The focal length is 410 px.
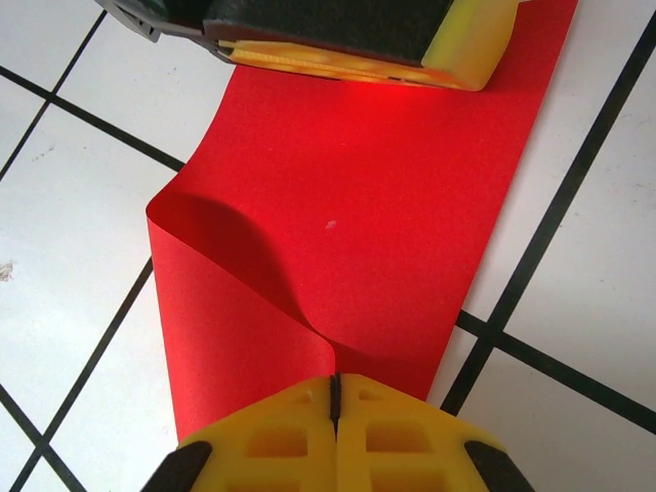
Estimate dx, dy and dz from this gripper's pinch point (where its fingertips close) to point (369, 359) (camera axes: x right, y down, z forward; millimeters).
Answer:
(8, -8, 5)

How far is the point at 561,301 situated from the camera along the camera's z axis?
9.0 centimetres

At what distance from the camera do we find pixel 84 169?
156 mm

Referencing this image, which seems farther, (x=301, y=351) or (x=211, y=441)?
(x=301, y=351)

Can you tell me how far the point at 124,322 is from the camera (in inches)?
5.14

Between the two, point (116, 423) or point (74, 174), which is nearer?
point (116, 423)

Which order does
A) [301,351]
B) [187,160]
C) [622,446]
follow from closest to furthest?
[622,446], [301,351], [187,160]

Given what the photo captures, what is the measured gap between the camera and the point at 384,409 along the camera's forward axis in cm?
7.4

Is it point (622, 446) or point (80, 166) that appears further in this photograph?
point (80, 166)

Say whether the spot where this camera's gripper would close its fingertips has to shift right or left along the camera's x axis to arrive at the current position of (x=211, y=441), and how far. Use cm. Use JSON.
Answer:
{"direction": "left", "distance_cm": 2.1}

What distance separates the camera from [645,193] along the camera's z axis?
0.294 feet

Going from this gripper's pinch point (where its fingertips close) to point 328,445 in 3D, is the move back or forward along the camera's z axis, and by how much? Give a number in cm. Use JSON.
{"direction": "back", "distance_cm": 3.0}

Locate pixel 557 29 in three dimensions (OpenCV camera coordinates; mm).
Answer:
(59, -57, 104)

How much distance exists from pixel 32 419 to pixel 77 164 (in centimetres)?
9.4

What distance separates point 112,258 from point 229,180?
5.1cm

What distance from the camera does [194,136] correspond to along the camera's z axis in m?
0.141

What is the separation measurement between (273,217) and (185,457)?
7.2 centimetres

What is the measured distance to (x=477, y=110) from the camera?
107 millimetres

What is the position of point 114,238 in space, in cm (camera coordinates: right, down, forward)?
(-7.5, -0.4, 14.2)

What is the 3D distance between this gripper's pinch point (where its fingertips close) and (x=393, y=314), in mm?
24

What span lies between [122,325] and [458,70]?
0.399ft

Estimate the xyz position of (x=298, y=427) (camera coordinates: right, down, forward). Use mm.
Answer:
(-5, 31, 70)

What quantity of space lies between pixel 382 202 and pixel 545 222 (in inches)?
1.57

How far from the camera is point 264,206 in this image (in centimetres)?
12.1

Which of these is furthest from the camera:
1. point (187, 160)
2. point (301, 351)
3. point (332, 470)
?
point (187, 160)

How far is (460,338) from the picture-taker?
95 millimetres
